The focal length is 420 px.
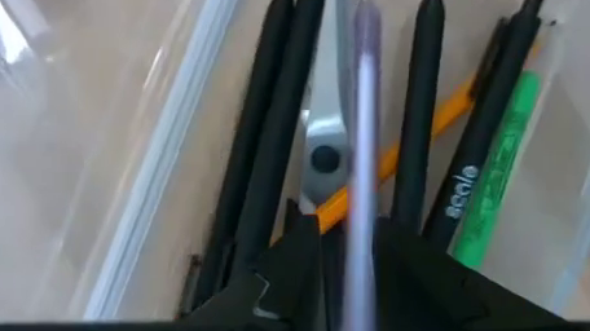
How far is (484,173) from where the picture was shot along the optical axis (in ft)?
0.473

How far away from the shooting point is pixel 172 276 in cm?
15.9

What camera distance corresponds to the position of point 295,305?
0.202 feet

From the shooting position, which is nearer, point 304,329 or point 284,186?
point 304,329

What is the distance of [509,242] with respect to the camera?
0.160 m

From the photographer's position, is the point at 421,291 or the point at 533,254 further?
the point at 533,254

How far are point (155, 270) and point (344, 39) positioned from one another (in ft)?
0.363

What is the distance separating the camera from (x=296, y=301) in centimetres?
6.3

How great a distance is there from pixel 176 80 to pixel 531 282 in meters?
0.158

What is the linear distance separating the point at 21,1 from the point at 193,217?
0.104 metres

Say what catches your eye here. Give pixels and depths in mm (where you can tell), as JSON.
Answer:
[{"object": "green marker", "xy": [489, 202], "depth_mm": 144}, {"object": "purplish pen", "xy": [362, 118]}]

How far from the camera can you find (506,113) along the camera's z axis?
0.480 ft

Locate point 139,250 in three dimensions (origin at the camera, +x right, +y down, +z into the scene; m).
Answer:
(-0.058, 0.032, 0.159)

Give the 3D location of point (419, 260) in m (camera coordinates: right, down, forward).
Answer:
(0.023, 0.018, 0.077)

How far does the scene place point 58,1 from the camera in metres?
0.159

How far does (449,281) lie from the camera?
6.9 cm

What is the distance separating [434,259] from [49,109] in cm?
14.9
